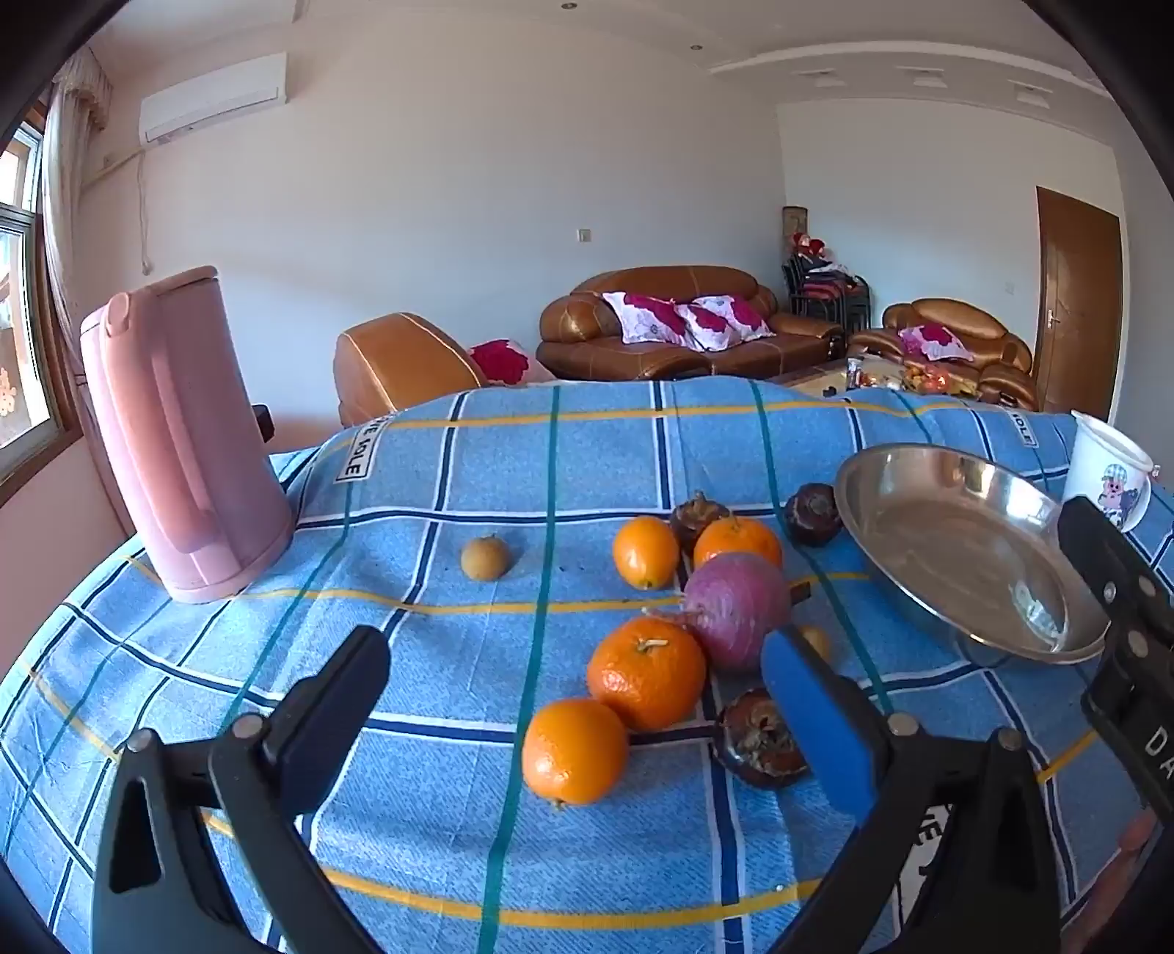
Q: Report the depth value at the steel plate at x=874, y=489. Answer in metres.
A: Somewhere near 0.271 metres.
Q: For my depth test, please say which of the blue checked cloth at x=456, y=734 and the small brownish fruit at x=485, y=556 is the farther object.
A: The small brownish fruit, it's more distant.
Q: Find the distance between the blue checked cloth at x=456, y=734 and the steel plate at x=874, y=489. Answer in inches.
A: It's about 12.0 inches.
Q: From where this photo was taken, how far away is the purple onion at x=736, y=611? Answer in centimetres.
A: Roughly 16.5 centimetres.
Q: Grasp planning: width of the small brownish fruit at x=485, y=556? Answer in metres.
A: About 0.030 metres.
